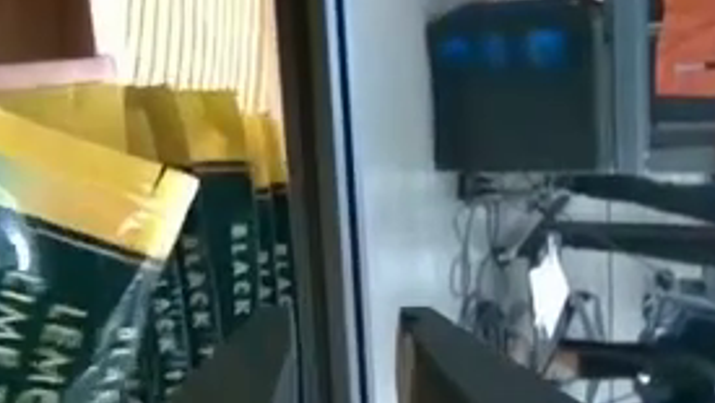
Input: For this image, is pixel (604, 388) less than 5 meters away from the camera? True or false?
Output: true
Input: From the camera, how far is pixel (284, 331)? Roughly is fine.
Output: 10 centimeters
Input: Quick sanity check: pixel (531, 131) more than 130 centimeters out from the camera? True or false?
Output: true
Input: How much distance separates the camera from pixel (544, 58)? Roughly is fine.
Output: 232 centimeters
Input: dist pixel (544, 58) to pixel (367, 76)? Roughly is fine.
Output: 53 centimeters
